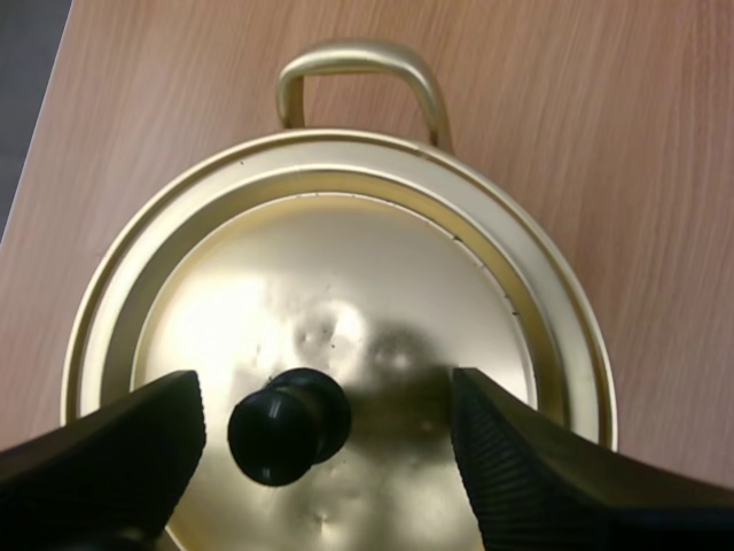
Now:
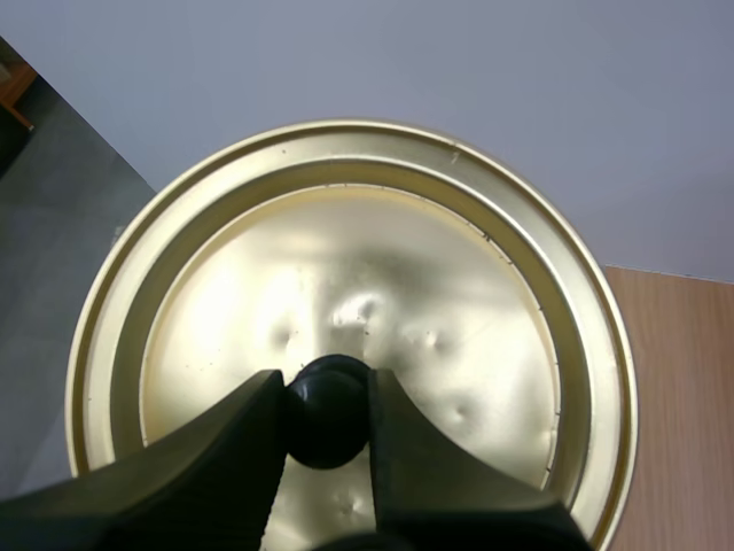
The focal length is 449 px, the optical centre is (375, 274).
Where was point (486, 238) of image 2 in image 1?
moved
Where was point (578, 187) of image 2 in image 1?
out of view
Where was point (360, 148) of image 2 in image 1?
moved
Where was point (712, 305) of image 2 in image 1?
out of view
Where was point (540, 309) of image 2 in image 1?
moved
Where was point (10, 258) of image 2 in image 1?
out of view
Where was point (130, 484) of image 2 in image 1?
on the gripper
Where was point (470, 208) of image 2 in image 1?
moved
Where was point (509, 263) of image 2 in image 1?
moved
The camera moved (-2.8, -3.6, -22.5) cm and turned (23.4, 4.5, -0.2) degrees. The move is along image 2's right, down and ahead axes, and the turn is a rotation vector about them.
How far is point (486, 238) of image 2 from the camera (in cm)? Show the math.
In image 1: it moved, so can't triangulate
Depth by eye ~ 16.0 cm
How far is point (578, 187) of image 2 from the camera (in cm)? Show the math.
In image 1: out of view, so can't triangulate
Depth by eye ~ 35.8 cm
